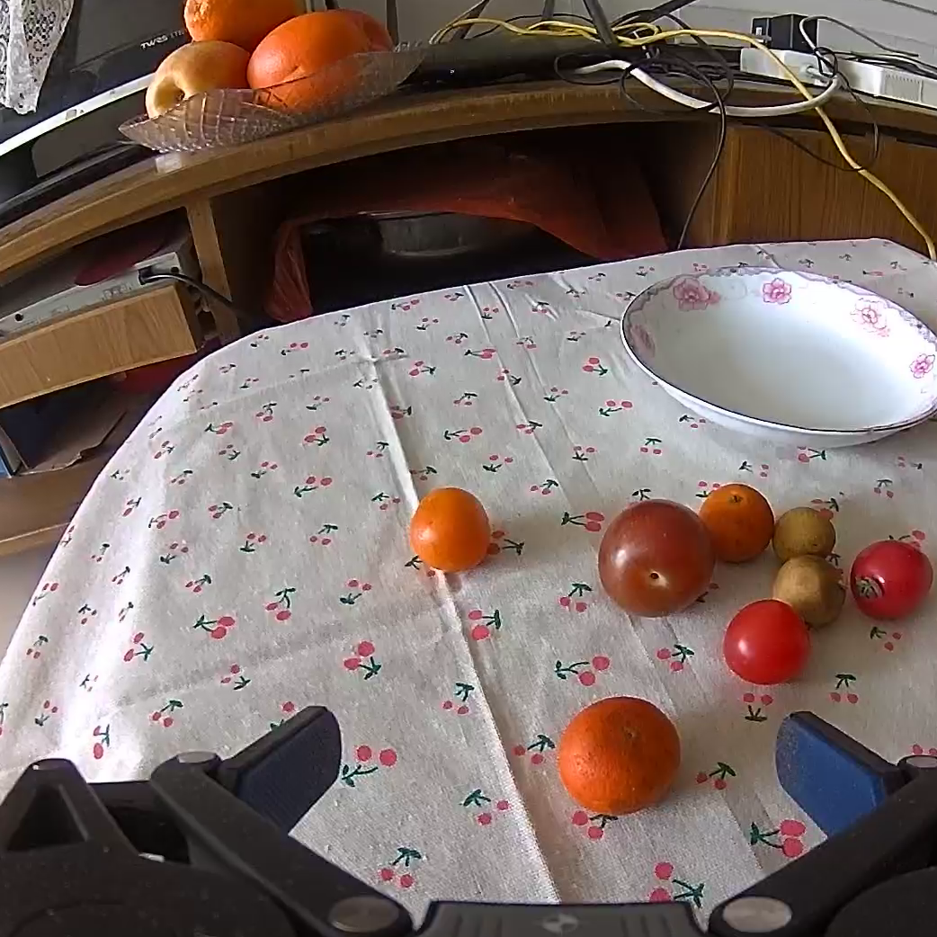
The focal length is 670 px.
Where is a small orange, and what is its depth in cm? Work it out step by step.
Position in the image: (621, 745)
Opposite edges: (557, 756), (680, 756)
Size in pixels = 680 - 557 = 123 px
Real size ≈ 3.5 cm
Depth = focal length · real size / size in pixels = 670 · 3.5 / 123 = 19.1 cm
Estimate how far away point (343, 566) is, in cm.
26.7
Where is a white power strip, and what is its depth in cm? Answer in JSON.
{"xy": [886, 83], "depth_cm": 46.7}
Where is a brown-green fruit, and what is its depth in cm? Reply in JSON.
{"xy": [811, 586], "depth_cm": 22.7}
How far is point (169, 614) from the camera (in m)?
0.25
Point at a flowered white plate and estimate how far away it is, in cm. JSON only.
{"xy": [811, 359], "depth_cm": 35.9}
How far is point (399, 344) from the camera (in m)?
0.40
